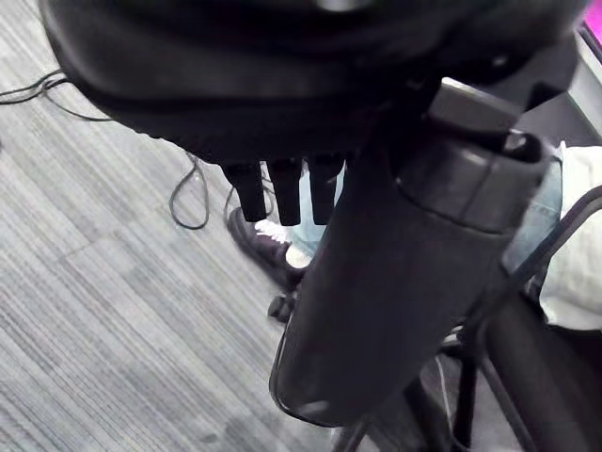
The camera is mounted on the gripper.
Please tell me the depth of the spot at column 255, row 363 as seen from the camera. Approx. 62.1 centimeters
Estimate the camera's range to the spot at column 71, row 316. Approx. 46.8 centimeters
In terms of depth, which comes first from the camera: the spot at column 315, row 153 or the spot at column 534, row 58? The spot at column 534, row 58
